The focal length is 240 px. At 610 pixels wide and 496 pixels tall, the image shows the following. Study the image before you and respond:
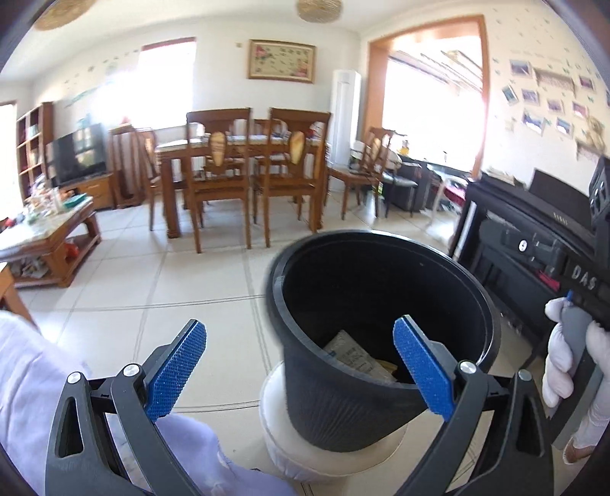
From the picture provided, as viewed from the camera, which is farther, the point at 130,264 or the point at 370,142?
the point at 370,142

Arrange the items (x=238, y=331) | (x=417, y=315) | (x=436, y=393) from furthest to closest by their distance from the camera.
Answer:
(x=238, y=331) > (x=417, y=315) > (x=436, y=393)

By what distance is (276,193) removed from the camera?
161.8 cm

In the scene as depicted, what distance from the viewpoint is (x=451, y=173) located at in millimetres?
2733

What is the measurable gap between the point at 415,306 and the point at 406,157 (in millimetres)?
2634

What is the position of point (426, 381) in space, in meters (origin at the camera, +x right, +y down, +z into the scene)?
(0.049, 0.049, 0.072)

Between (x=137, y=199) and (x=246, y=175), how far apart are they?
6.457 feet

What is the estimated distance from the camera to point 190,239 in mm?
1746

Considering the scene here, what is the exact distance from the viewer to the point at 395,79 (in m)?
2.809

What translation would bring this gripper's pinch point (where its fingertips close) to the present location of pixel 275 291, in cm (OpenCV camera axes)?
(-2.2, 0.0, 9.2)

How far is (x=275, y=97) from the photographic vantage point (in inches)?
108.91

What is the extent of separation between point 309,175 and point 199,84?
7.589 feet

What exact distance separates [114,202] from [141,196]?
0.401 metres

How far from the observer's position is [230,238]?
5.915 feet

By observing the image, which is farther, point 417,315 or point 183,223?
point 183,223

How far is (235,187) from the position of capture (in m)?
1.534

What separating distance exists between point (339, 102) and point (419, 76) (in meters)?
1.867

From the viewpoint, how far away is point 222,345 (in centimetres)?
94.7

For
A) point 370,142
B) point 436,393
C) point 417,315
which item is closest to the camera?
point 436,393

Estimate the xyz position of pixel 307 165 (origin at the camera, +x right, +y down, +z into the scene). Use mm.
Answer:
(66, -683, 1708)

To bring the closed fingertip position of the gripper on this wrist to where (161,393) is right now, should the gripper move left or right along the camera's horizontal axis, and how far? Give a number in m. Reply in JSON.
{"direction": "left", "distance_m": 0.048}

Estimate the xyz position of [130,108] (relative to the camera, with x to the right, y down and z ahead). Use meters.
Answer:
(-2.147, -1.867, 1.977)

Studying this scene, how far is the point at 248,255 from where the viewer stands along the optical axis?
161.2 centimetres

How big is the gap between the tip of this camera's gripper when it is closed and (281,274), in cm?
12.2

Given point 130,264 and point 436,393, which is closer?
point 436,393

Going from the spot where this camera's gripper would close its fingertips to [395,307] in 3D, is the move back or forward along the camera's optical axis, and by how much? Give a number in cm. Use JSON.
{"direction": "forward", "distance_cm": 26.7}

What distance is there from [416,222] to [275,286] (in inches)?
104.13
